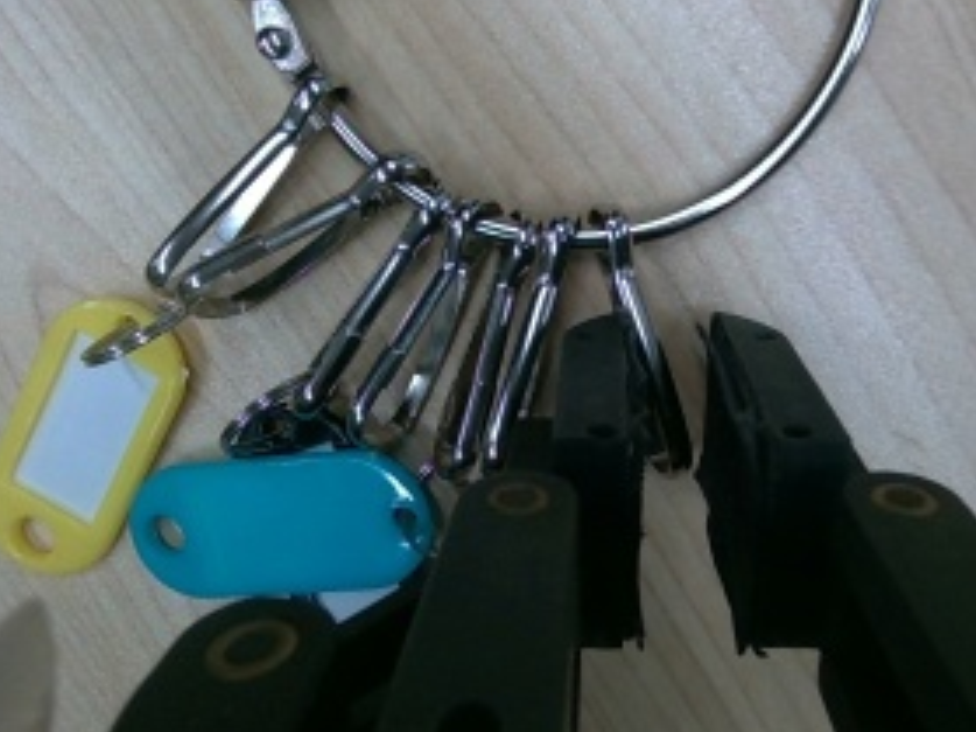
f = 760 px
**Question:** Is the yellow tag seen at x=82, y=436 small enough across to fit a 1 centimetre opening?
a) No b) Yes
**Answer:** a

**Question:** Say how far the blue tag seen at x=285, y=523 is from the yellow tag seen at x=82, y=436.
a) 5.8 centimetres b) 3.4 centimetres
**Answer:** b

